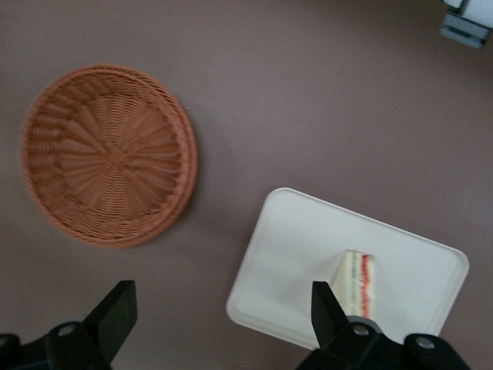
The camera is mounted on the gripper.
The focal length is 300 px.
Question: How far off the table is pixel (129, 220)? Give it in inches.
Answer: roughly 0.6 in

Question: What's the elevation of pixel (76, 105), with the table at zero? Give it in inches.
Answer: roughly 0.7 in

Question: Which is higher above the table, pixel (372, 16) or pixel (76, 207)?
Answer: pixel (76, 207)

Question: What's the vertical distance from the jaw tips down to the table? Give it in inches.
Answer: roughly 14.4 in

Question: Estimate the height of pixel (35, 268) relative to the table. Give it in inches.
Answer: roughly 0.0 in

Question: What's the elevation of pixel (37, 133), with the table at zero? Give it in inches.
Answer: roughly 1.6 in

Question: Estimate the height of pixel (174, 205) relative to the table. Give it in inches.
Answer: roughly 2.0 in

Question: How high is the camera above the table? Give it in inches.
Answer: roughly 20.6 in

